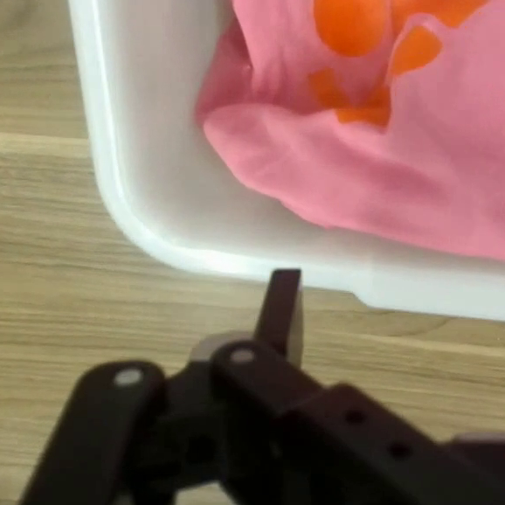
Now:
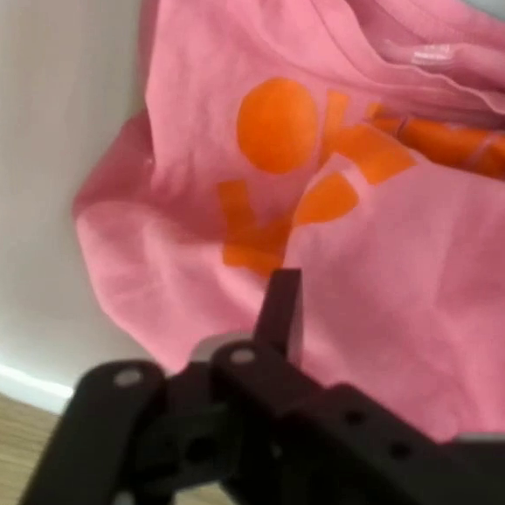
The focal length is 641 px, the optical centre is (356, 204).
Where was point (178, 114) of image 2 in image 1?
[263, 17]
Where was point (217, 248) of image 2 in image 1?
[331, 112]
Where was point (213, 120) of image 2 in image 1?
[293, 17]
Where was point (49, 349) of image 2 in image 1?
[212, 228]
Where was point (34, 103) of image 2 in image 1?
[152, 24]
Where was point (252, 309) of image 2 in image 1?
[373, 153]
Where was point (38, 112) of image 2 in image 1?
[155, 32]
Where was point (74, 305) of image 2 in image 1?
[219, 195]
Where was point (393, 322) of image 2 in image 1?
[495, 143]
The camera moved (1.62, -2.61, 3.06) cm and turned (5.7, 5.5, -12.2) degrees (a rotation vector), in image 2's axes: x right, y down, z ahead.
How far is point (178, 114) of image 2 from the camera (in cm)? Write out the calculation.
In image 1: (263, 17)
Lens distortion: small
Corrected for the turn = (263, 17) rotated by (-5.7, -5.5, 12.2) degrees = (238, 60)
Shift in x = 238 - 178 = 60 px
Pixels from centre = 238 - 356 = -118 px
Depth = (focal length × move right - pixels from centre × move ahead) / shift = (641 × 1.62 - (-118) × 3.06) / 60 = (1038.42 - (-361.08)) / 60 = 1399.5 / 60 = 23.3 cm
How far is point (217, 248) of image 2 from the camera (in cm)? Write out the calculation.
In image 1: (331, 112)
Lens distortion: small
Corrected for the turn = (331, 112) rotated by (-5.7, -5.5, 12.2) degrees = (283, 166)
Shift in y = 166 - 248 = -82 px
Pixels from centre = 166 - 204 = -38 px
Depth = (focal length × move down - pixels from centre × move ahead) / shift = (641 × (-2.61) - (-38) × 3.06) / (-82) = (-1673.01 - (-116.28)) / (-82) = -1556.73 / (-82) = 19.0 cm
